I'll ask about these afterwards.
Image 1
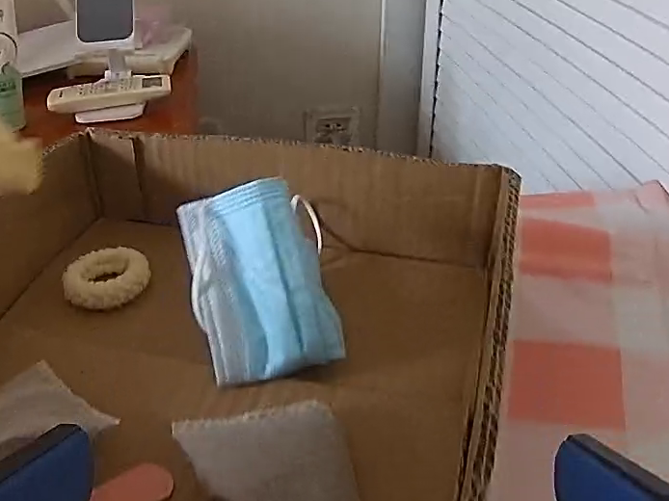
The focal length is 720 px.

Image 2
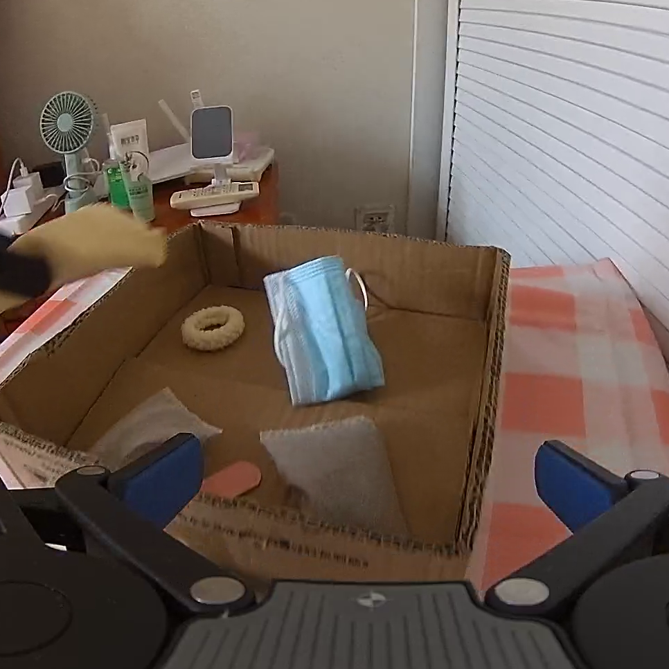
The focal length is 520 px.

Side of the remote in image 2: left.
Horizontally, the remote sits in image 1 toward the left.
